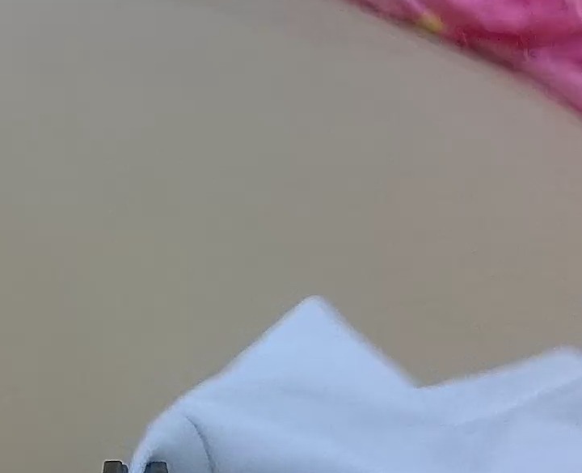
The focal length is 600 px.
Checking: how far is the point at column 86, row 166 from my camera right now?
33.7 centimeters
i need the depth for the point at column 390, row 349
26.9 centimeters
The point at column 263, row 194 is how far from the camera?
36.0 centimeters
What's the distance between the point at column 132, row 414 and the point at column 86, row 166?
18.2 centimeters
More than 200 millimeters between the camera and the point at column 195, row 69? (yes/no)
yes
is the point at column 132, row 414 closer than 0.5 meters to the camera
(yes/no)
yes
